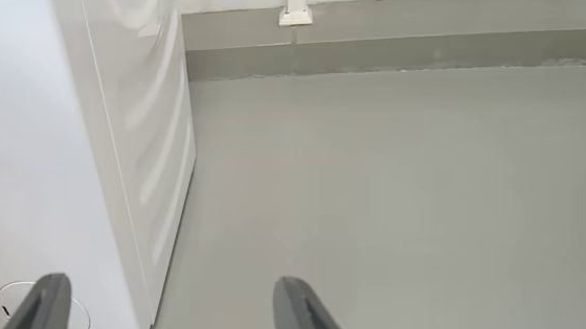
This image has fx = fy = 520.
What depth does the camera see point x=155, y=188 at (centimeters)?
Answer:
The depth is 57.6 centimeters.
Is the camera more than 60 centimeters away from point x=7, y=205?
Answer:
No
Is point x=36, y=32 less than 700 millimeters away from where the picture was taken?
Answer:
Yes
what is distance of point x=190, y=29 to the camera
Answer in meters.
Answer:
Depth: 1.126 meters.
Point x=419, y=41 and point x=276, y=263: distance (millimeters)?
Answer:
It's about 579 millimeters.
